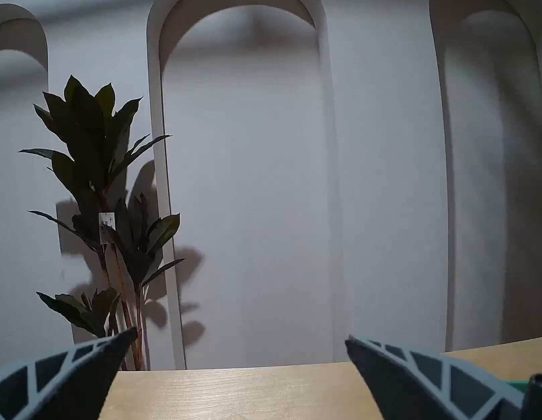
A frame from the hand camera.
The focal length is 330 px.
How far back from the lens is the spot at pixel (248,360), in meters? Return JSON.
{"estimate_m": 1.620}
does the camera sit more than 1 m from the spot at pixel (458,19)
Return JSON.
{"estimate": true}
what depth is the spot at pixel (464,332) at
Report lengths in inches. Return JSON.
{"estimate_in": 65.2}
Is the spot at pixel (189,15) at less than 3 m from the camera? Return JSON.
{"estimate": true}
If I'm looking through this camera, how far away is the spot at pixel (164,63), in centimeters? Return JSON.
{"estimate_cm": 160.4}
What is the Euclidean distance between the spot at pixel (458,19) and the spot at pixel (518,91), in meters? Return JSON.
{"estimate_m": 0.507}
